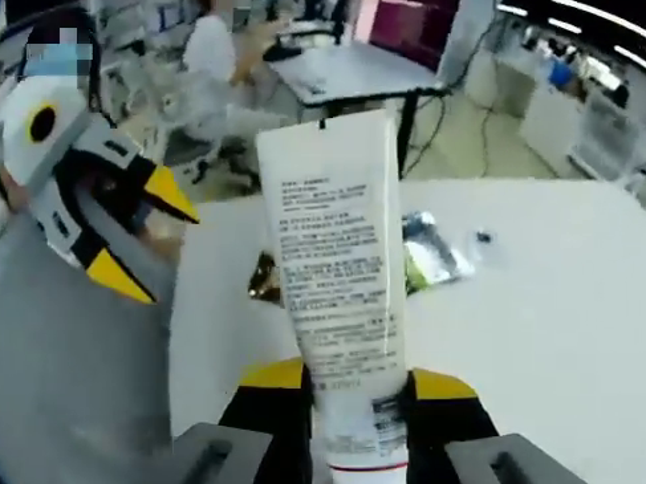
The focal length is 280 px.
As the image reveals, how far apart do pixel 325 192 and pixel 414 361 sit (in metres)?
0.22

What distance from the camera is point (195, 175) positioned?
63.17 inches

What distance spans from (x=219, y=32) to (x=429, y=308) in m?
1.34

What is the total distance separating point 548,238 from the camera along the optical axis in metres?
0.35

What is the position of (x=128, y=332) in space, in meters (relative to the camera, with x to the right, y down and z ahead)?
(-0.233, 0.104, 0.261)

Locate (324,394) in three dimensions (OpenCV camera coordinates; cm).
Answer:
(-0.1, 5.7, 9.5)

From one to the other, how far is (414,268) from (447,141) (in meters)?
2.17

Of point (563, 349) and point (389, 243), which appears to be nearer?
point (389, 243)

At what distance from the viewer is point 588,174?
111.7 cm

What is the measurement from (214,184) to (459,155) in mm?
1768

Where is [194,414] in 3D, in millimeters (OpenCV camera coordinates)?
(-124, 157, 205)

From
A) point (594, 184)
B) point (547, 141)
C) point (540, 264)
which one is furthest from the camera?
point (547, 141)

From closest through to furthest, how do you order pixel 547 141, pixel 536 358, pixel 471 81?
1. pixel 536 358
2. pixel 547 141
3. pixel 471 81

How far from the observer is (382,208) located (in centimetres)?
8.6

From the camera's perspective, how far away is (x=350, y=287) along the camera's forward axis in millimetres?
91

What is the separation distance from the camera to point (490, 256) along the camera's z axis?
1.062ft

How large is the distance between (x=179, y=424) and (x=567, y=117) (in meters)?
2.78

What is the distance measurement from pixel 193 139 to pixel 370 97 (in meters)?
1.12

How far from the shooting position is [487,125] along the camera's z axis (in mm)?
2394

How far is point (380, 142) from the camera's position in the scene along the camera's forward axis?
0.279 feet

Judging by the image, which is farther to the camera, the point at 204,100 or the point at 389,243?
the point at 204,100

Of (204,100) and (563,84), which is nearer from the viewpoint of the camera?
(204,100)

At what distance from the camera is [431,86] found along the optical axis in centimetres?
40.4
